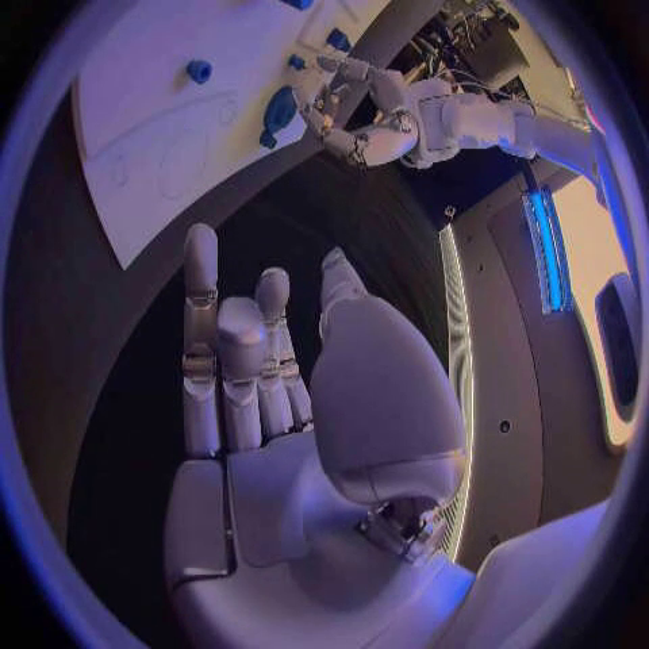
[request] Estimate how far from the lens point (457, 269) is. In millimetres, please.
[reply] The camera is 2373 mm from point (457, 269).
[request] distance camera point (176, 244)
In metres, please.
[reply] Depth: 0.208 m.
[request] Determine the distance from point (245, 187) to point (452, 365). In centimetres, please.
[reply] It comes to 246.0 cm.
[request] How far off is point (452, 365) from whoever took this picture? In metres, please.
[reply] About 1.878 m.
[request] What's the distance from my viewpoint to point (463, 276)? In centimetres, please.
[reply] About 223.0 cm.
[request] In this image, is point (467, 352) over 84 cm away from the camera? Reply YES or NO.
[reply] YES
